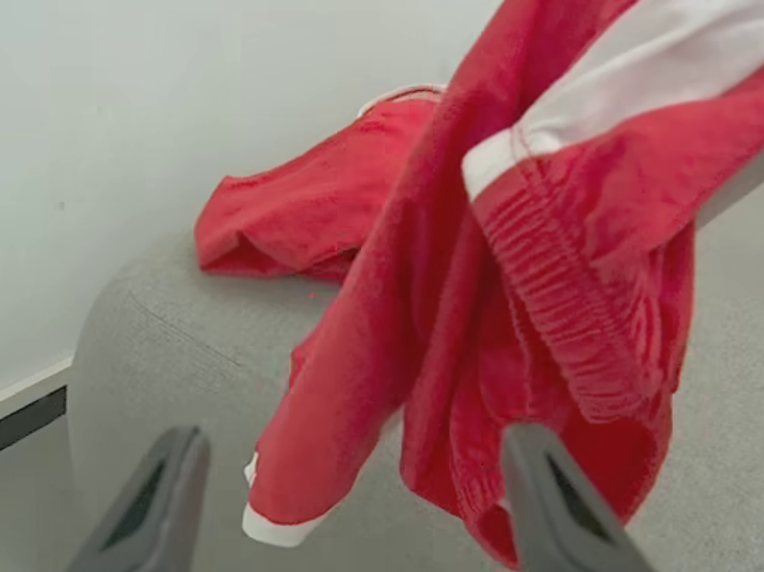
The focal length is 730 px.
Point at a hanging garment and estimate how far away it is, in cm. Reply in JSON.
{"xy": [561, 223], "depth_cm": 15.1}
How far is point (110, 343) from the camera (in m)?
0.502
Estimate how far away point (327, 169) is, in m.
0.469
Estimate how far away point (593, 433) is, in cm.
17.9
